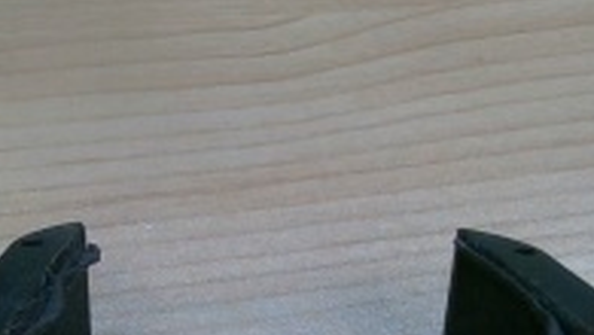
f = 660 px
What's the spatial distance between the spot at pixel (479, 220) and the spot at pixel (242, 126)? I need it in cm.
Answer:
5.1cm
The spot at pixel (382, 31) and the spot at pixel (44, 172): distance? I need it in cm.
Answer:
8.7cm
Compute the depth of the spot at pixel (28, 44) in camera coordinates. I need it in cm.
Answer:
15.1cm
Looking at this photo, what's the depth of the spot at pixel (382, 31)? I need it in cm.
Answer:
16.6cm
